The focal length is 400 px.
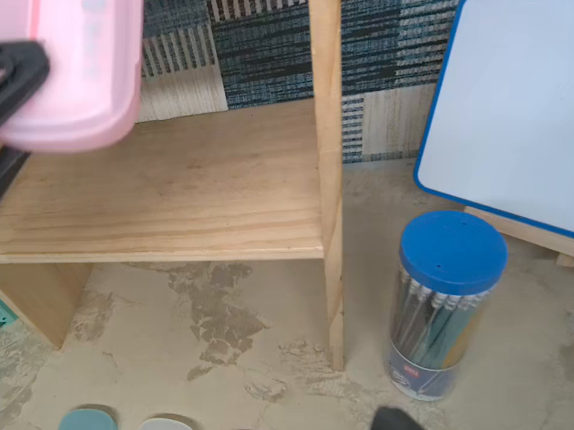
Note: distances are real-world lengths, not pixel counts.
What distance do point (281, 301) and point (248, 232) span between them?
8.73 inches

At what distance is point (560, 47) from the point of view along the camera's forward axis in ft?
1.462

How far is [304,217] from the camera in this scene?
0.373 metres

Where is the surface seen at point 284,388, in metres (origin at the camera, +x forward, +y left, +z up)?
(0.487, 0.009, -0.189)

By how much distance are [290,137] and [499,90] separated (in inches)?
8.41

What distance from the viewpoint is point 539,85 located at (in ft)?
1.520

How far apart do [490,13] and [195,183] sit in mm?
332

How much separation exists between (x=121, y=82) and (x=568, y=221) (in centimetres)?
47.9

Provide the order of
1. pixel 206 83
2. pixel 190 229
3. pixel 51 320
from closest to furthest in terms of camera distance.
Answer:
pixel 190 229 < pixel 51 320 < pixel 206 83

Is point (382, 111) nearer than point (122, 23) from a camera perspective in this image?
No

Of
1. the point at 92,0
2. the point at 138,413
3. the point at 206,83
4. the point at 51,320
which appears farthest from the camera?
the point at 206,83

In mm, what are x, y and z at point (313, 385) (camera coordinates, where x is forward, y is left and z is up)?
(488, -24, -183)

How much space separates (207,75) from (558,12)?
16.84 inches

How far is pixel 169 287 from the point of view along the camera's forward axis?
0.585 m

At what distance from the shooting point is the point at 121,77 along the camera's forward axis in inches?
6.47

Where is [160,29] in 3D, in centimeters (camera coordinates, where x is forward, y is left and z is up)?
(58.6, 19.5, 26.9)

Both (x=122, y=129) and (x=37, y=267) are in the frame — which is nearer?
(x=122, y=129)

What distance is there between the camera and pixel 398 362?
0.449 metres

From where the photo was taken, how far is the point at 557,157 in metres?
0.479

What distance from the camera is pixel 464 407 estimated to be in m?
0.473

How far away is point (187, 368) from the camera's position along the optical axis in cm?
50.4
